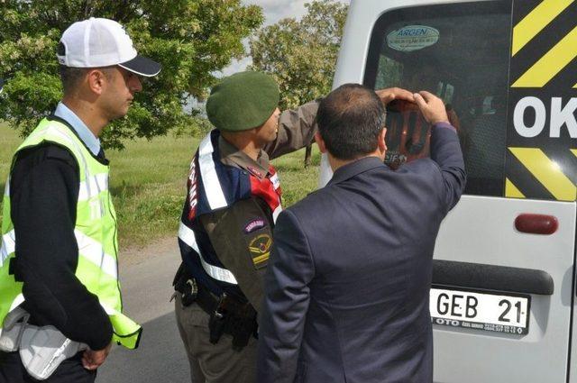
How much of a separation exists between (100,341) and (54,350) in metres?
0.14

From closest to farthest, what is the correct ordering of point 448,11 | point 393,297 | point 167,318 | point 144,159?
point 393,297 → point 448,11 → point 167,318 → point 144,159

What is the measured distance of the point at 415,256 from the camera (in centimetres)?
192

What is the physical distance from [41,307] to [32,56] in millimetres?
8765

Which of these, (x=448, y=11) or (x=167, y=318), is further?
(x=167, y=318)

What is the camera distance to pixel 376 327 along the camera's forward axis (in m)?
1.89

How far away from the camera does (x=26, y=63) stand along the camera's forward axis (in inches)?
396

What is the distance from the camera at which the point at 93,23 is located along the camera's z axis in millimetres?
2221

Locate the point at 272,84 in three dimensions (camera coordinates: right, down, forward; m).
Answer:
(-0.06, -0.38, 2.35)

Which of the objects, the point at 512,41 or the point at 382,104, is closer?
the point at 382,104

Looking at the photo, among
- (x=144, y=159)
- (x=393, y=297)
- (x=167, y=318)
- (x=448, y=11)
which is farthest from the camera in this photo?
(x=144, y=159)

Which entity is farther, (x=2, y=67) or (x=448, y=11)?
(x=2, y=67)

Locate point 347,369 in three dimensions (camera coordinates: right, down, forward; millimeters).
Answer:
(168, 506, 1870)

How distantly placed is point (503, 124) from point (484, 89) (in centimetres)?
16

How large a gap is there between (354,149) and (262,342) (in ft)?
2.02

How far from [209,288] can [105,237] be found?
18.3 inches

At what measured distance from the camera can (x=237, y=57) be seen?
13.3 m

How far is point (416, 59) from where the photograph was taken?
110 inches

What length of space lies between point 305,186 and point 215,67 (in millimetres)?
3587

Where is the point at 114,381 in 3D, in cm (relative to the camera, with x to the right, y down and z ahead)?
(-116, 128, 442)

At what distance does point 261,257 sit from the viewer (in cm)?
220

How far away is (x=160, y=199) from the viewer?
11055mm

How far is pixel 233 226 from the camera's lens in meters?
2.21
